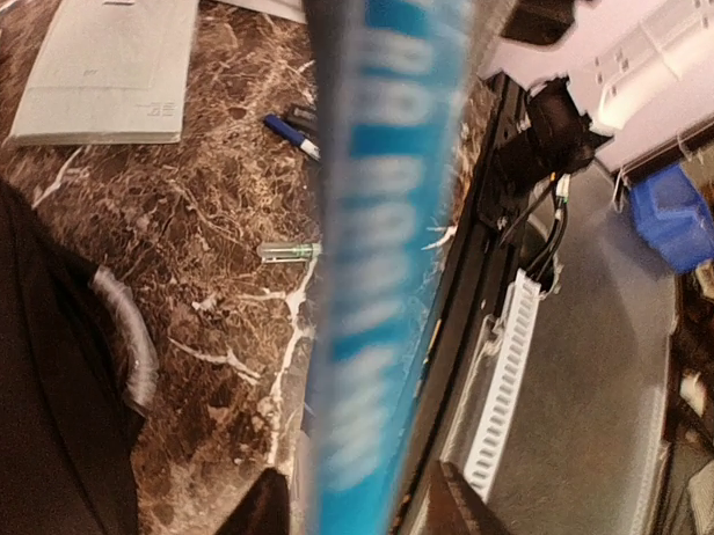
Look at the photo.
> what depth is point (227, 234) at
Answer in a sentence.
Point (227, 234) has a depth from the camera of 29.6cm.
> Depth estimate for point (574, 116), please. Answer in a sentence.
Relative to the camera, point (574, 116) sits at a depth of 32.3cm.
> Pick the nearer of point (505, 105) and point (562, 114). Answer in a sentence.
Between point (505, 105) and point (562, 114), the one more in the foreground is point (562, 114).
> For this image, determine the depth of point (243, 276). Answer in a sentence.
Looking through the camera, point (243, 276) is about 29.2cm away.
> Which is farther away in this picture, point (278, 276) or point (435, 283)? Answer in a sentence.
Depth comparison of point (278, 276) and point (435, 283): the farther is point (435, 283).
